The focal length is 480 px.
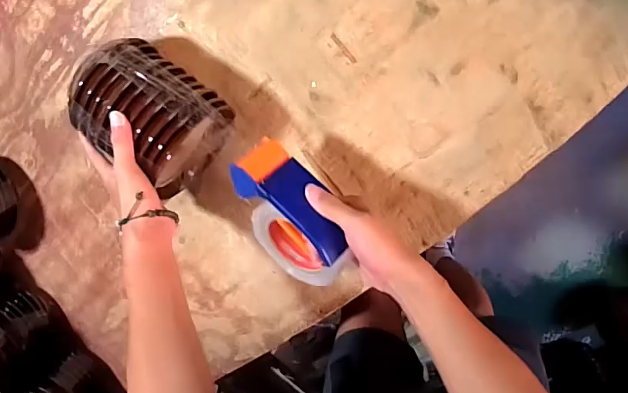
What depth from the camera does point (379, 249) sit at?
0.477 meters

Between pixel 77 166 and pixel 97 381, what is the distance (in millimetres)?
392

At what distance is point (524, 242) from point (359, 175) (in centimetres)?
94.2

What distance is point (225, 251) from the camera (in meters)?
0.686

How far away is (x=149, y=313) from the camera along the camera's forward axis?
44.5 centimetres

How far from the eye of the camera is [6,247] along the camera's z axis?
75.2 cm

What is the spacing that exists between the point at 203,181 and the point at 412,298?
0.335 meters

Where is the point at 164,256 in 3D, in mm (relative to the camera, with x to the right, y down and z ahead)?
(-155, 65, 479)

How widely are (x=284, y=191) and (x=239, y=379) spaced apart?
50.4 cm

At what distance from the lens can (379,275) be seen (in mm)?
486

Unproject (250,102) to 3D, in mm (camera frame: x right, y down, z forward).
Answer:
(-82, -123, 609)

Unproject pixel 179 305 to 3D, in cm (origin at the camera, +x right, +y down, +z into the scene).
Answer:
(-13.4, 11.3, 46.2)

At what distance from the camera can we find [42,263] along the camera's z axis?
0.765 m

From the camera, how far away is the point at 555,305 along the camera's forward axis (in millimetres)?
1405

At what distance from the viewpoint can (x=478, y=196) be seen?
608mm

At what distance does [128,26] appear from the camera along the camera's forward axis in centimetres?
60.0
